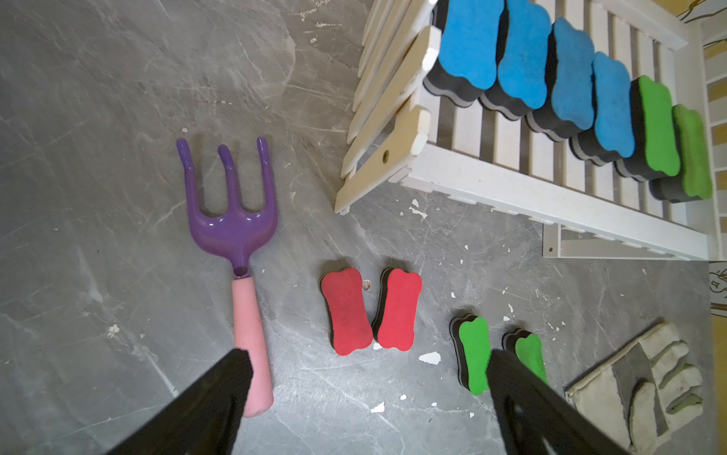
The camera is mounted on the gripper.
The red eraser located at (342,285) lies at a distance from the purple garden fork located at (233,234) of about 10.6 cm.
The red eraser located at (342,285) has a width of 3.4 cm.
